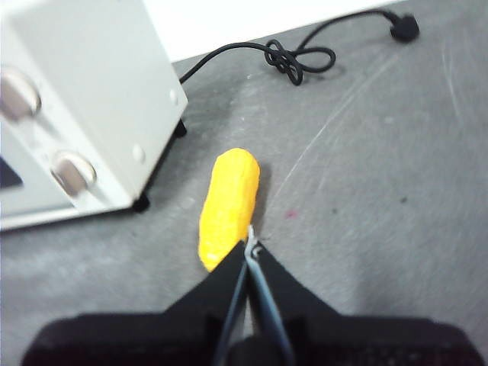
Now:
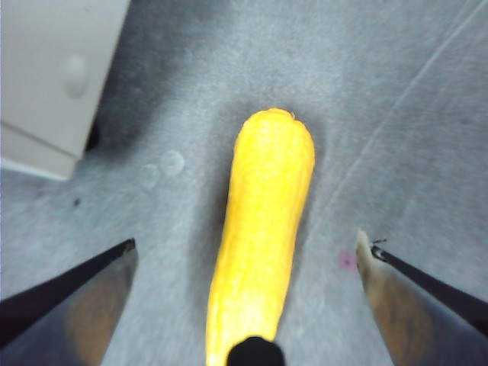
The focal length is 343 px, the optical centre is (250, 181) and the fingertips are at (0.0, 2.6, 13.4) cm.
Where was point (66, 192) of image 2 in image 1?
[128, 231]
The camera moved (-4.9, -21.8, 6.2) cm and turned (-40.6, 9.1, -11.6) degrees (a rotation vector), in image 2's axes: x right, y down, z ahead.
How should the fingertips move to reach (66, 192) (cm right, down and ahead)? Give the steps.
In image 1: (128, 231)
Lens distortion: small
With the camera's turn undone = (128, 231) rotated by (40.6, -9.1, 11.6) degrees = (46, -87)
Shift in y = -87 - 192 = -279 px
Pixels from centre = -87 - 181 = -268 px
Depth = (focal length * move down - pixels from centre * move ahead) / shift = (343 * (-21.8) - (-268) * 6.2) / (-279) = (-7477.4 - (-1661.6)) / (-279) = -5815.8 / (-279) = 20.8 cm
Right of the camera = (x - centre x) * depth / focal length = (66 - 250) * 20.8 / 343 = -11.2 cm
Down from the camera = (y - centre y) * depth / focal length = (192 - 181) * 20.8 / 343 = 0.7 cm
Offset = (right, down, depth) - fingertips = (-11.2, 0.7, 20.8) - (0.0, 2.6, 13.4) = (-11.2, -1.9, 7.4) cm
Between the fingers? no
